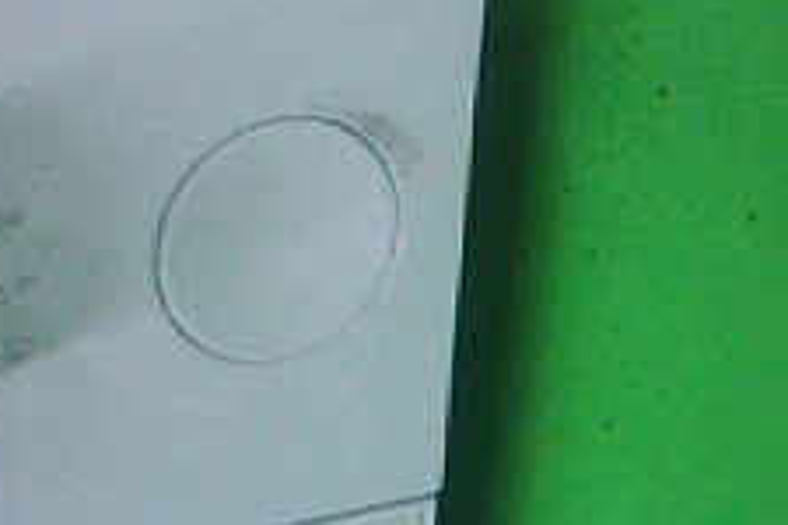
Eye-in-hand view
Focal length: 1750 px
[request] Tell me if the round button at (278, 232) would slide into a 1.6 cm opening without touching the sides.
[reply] no
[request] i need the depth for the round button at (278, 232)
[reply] approximately 23.1 cm
